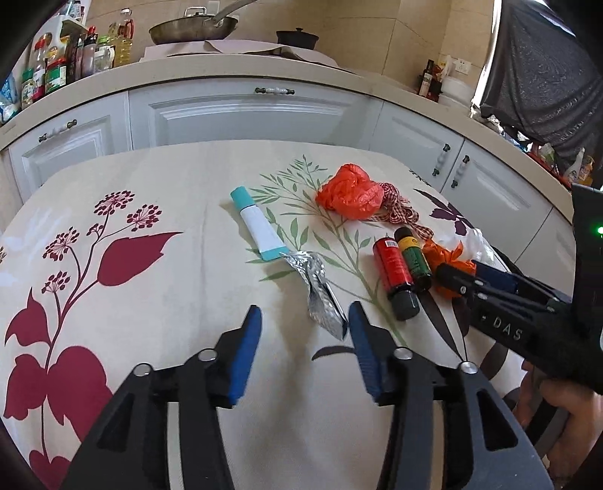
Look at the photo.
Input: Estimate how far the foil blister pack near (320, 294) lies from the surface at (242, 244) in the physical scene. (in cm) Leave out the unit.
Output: 8.1
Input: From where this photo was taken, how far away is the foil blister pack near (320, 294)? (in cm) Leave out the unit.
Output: 14.4
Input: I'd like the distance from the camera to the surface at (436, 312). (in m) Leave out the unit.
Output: 0.170
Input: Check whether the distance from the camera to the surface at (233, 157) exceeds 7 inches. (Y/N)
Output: Y
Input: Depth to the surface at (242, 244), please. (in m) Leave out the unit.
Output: 0.185
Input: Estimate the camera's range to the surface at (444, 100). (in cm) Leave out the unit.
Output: 76.6
